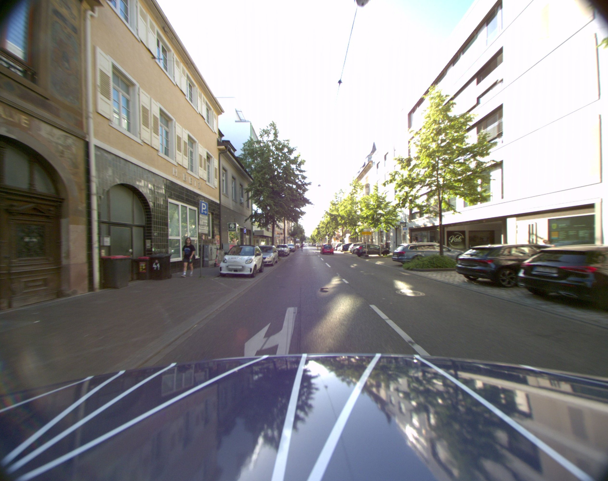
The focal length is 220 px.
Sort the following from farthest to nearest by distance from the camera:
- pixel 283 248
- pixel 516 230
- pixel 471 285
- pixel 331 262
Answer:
pixel 283 248, pixel 331 262, pixel 516 230, pixel 471 285

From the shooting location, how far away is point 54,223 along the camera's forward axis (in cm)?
584

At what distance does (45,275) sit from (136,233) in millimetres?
3408

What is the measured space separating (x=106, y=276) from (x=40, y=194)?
268cm

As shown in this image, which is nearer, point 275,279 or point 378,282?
point 378,282

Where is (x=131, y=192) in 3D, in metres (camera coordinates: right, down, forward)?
(-6.56, -1.79, 8.35)

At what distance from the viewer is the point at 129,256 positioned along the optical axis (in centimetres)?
839

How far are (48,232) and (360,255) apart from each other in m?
24.3

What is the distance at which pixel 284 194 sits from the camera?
18845 millimetres

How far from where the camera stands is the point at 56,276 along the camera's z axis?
5871 mm

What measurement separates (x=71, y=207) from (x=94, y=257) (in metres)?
1.50

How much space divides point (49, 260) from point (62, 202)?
156cm

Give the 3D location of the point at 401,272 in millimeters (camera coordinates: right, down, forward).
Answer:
(5583, 1823, 12417)

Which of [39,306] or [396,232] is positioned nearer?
[39,306]

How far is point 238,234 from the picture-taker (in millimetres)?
20787

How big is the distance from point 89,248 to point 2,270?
1.73 metres

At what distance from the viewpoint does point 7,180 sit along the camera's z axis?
4980mm

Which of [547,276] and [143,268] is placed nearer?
[547,276]

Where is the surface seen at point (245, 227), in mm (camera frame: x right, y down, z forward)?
(-6188, -1319, 22952)

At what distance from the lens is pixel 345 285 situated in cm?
848

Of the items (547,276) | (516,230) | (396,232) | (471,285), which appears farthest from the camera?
(396,232)

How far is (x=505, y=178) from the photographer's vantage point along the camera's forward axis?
13570 mm

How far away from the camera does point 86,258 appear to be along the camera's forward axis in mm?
6428
